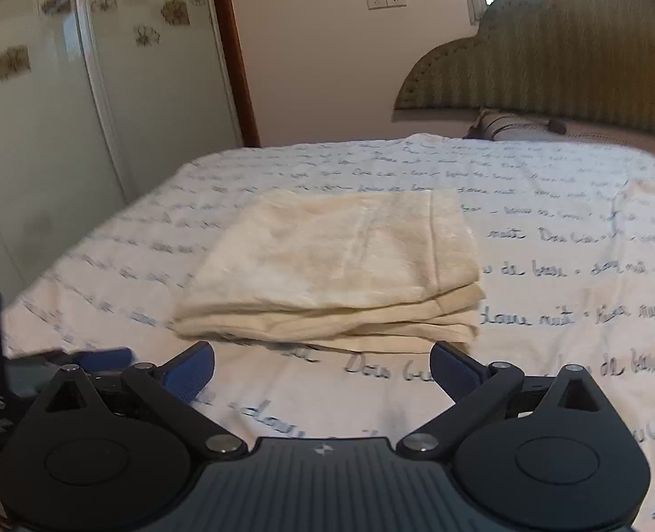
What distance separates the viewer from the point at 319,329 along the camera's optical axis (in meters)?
0.26

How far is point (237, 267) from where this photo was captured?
0.33 metres

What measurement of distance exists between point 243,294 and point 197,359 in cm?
15.5

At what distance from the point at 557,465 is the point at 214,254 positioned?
1.157 ft

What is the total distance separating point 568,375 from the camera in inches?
2.85

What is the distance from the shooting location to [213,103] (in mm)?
1421

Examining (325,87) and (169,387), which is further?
(325,87)

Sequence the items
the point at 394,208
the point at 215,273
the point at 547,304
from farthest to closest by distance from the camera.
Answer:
the point at 394,208 → the point at 215,273 → the point at 547,304

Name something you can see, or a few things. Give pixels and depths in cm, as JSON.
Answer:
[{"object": "striped pillow", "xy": [507, 130], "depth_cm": 98.1}, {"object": "pale wardrobe", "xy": [58, 145], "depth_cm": 69.2}]

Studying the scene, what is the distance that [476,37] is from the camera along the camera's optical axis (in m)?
1.10

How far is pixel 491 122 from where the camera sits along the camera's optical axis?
3.631 ft

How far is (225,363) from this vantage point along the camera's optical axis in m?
0.27

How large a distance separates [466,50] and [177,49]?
124.5 centimetres

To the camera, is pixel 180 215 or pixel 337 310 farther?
pixel 180 215

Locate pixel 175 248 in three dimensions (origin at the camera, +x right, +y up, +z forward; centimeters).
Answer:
(-21.5, 2.5, 44.2)

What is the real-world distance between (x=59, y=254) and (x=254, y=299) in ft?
2.83

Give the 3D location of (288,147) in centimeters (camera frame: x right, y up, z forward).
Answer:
(-10.2, 30.9, 83.8)

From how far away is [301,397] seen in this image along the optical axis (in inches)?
8.99
